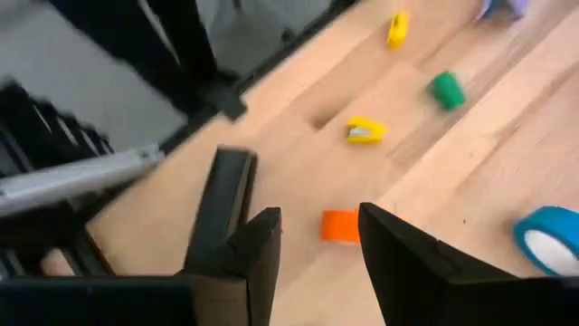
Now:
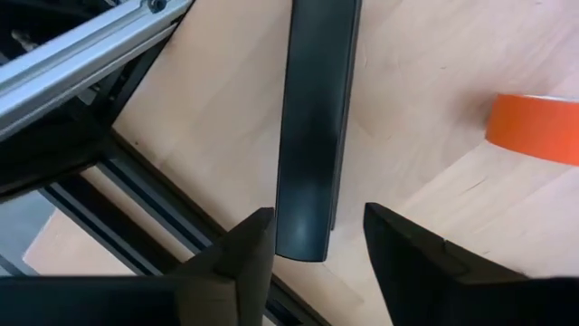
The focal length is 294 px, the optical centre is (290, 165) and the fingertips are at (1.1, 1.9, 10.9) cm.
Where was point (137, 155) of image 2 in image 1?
[95, 247]
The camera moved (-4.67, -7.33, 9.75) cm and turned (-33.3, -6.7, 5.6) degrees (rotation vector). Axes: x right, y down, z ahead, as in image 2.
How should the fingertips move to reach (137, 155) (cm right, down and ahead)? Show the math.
Same point in image 1: (95, 247)
Lens distortion: small
Without the rotation = (95, 247) rotated by (33.3, 6.7, -5.6) degrees = (142, 88)
Shift in y = 88 - 155 = -67 px
Pixels from centre = 88 - 165 = -77 px
Depth = (focal length * move down - pixels from centre * move ahead) / shift = (294 * (-7.33) - (-77) * 9.75) / (-67) = (-2155.02 - (-750.75)) / (-67) = -1404.27 / (-67) = 21.0 cm
Right of the camera ~ -11.1 cm
Down from the camera ~ -0.7 cm
From the fingertips = (right, down, depth) - fingertips = (-11.1, -0.7, 21.0) - (1.1, 1.9, 10.9) = (-12.2, -2.6, 10.1) cm
Between the fingers? no
